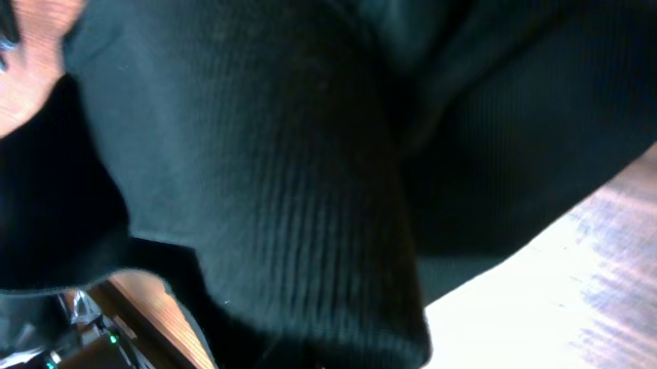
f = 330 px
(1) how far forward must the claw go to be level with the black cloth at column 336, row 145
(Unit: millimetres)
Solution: Around 8 millimetres to go.
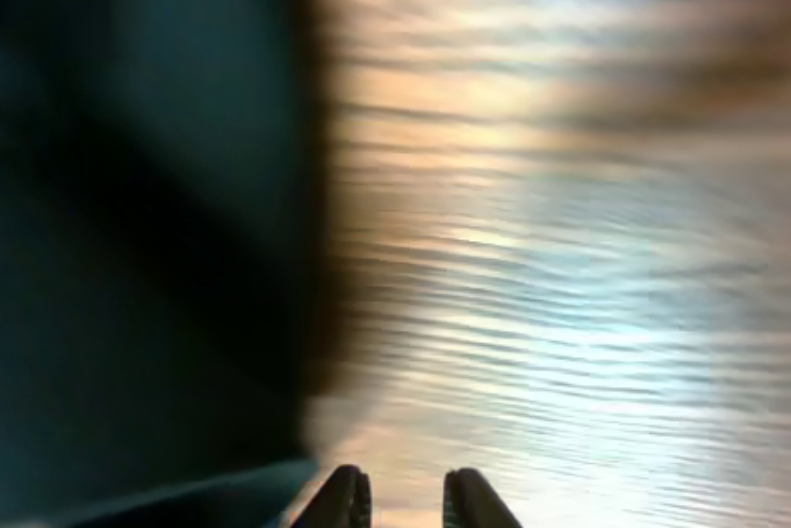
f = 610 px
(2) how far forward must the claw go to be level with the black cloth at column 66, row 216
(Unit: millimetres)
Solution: Around 71 millimetres to go.
